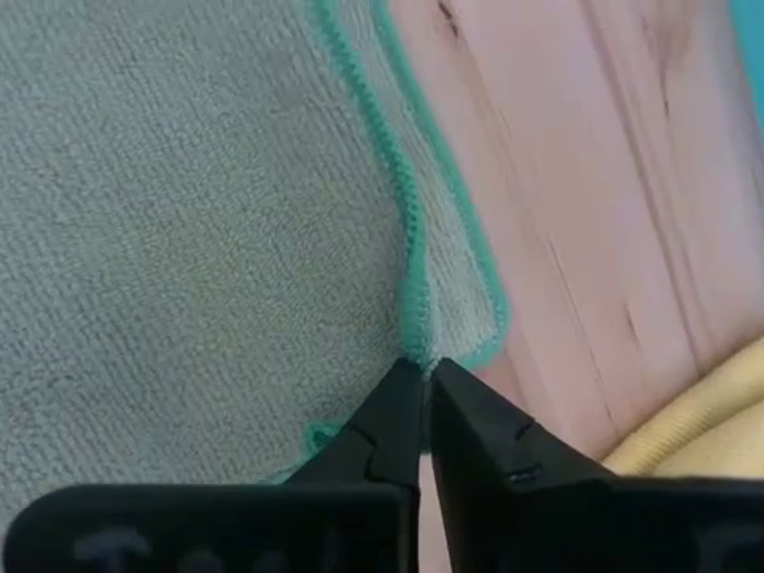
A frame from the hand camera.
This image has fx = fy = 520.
1. With a tolerance of 0.02 m, is the gripper pointed at the sage green towel at (169,244)? True or false?
false
2. what correction lines the end effector up with the yellow towel at (756,424)? horizontal and vertical
right: 0.119 m and down: 0.046 m
3. How far does the TCP still need to travel forward to reach the level of the sage green towel at (169,244)?
about 0.019 m
4. From the tips of the fingers, how far forward along the approach axis is the yellow towel at (756,424)?
about 0.048 m
